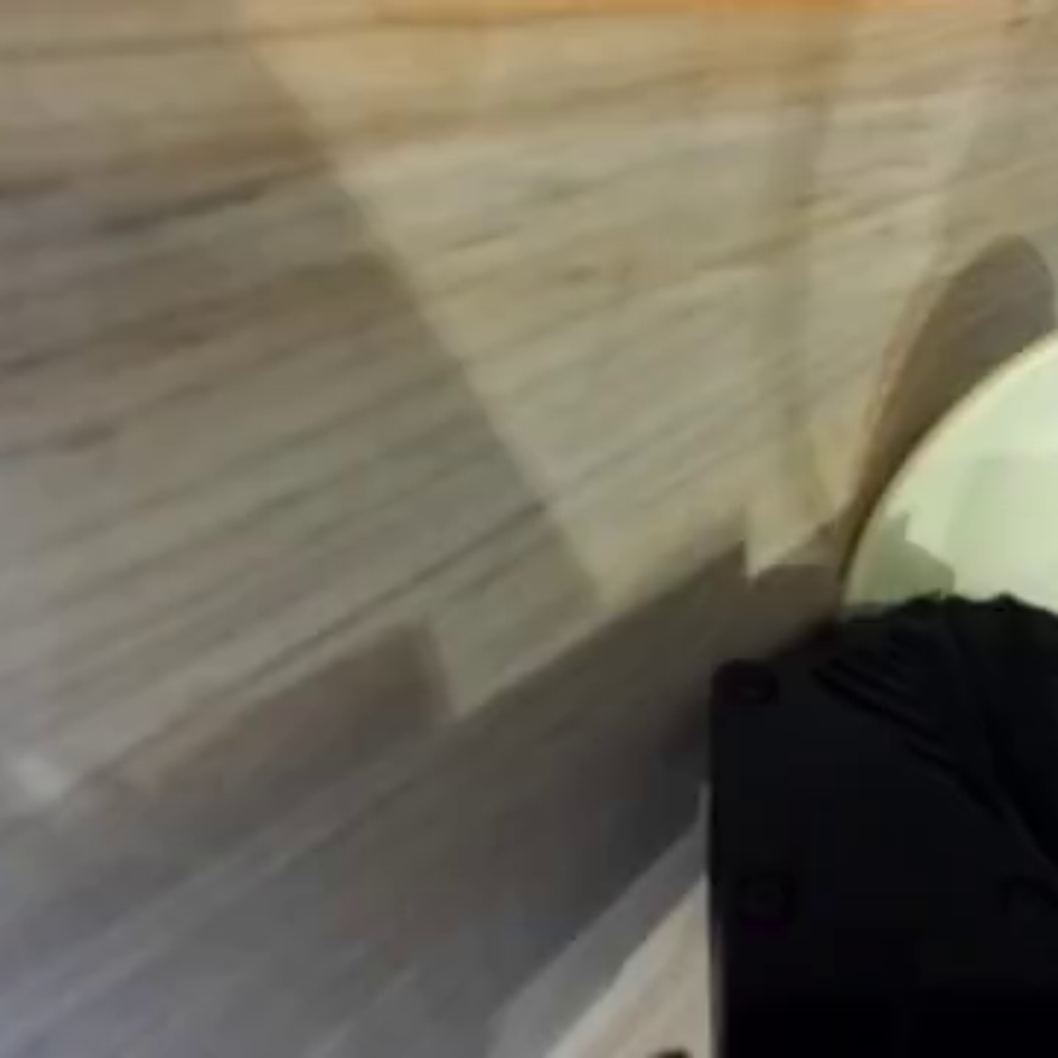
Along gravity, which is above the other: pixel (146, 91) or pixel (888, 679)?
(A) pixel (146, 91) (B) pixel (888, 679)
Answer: (B) pixel (888, 679)
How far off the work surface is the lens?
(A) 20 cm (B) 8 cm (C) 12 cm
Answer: (B) 8 cm
